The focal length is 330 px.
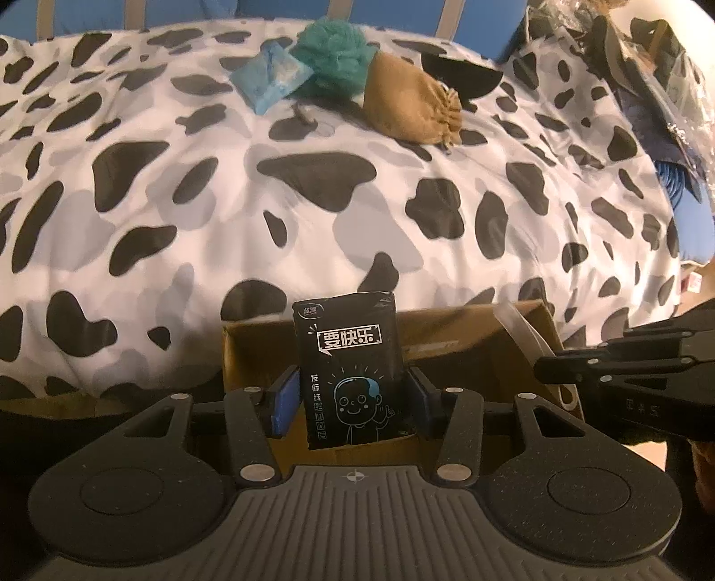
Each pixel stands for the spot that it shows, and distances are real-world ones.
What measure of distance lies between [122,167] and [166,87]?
148mm

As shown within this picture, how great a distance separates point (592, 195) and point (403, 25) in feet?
1.546

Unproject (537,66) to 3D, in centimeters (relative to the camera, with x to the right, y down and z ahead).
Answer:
(39.0, -49.5, 50.2)

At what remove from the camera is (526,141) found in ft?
1.388

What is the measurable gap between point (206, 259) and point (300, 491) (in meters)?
0.208

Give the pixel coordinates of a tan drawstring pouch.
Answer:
(409,101)

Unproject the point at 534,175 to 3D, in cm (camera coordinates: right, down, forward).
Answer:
(23.2, -15.9, 36.5)

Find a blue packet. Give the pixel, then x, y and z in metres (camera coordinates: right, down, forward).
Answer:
[270, 77], at (-0.097, -0.252, 0.311)

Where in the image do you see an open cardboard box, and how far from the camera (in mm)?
(469, 352), 312 mm

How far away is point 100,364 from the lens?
0.733 ft

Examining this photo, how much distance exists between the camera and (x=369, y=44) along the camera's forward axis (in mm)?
470

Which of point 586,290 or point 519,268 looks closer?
point 519,268

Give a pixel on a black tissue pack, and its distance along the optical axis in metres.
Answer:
[351, 371], 0.140 metres

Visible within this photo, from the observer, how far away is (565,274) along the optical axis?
33.7cm

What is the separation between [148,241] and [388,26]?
598 millimetres

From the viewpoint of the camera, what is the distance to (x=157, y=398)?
0.270 meters

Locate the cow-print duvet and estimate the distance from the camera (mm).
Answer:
(312, 214), 265 mm

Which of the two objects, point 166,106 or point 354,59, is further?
point 354,59

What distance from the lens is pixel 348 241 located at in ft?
0.878

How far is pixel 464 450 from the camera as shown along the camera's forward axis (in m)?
0.067

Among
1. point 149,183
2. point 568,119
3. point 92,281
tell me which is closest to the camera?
point 92,281

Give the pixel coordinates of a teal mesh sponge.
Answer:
(335, 56)

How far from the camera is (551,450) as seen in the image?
60 mm
